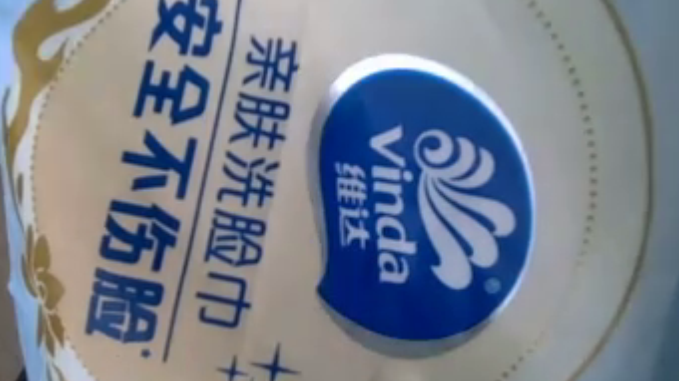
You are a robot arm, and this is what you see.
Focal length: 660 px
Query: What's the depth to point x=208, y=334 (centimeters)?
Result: Around 6.2 centimeters.
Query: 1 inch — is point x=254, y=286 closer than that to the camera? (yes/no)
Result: No.
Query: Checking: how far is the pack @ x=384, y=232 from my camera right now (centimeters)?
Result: Maybe 6.1 centimeters.
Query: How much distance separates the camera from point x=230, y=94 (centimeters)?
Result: Depth: 6.1 centimeters.
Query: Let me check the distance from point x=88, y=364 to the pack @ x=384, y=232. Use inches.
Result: Around 1.3 inches.
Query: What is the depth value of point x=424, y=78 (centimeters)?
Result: 6.1 centimeters, roughly.
